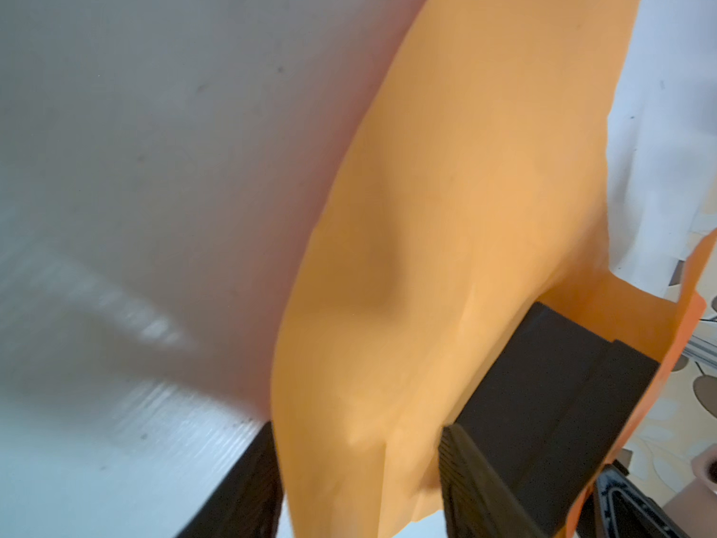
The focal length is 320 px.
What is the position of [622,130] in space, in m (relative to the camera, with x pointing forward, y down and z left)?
(0.193, -0.081, -0.165)

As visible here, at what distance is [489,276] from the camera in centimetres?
16.0

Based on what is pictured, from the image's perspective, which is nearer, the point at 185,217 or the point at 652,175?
the point at 185,217

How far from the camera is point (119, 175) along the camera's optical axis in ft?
0.21

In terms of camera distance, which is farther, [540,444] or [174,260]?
[540,444]

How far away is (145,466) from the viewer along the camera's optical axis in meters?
0.10

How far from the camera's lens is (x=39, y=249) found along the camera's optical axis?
0.06 m

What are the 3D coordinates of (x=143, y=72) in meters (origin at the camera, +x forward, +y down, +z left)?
(0.059, -0.034, 0.040)

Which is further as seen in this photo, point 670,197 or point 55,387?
point 670,197

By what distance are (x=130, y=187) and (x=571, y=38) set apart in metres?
0.14

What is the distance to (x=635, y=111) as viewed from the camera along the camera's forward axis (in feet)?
0.64

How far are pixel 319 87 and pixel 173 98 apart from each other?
3.2cm

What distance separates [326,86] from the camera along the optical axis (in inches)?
2.99

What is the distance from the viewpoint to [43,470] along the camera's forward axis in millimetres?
82

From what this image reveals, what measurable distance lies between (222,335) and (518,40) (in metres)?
0.12

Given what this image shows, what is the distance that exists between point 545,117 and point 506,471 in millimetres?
198

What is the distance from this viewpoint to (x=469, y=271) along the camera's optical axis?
13.6cm

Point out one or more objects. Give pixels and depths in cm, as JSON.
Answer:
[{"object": "black gift box", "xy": [555, 388], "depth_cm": 20.5}]
